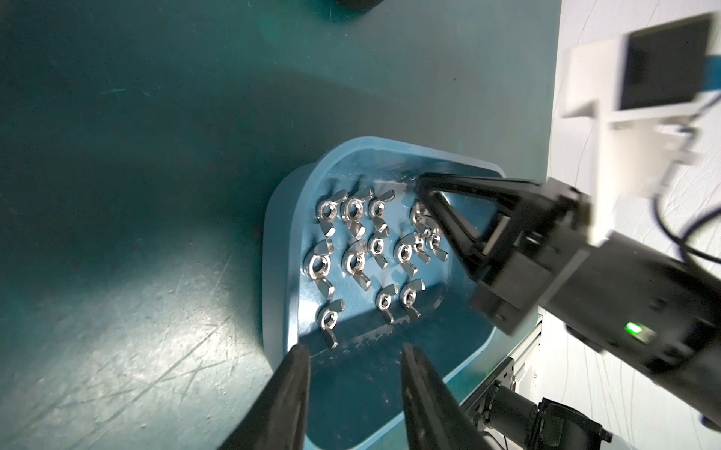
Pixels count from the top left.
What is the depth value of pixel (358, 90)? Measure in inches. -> 7.8
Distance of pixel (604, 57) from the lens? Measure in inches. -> 4.2
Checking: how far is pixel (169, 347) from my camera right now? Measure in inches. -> 5.3
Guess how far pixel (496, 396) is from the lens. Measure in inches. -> 16.2
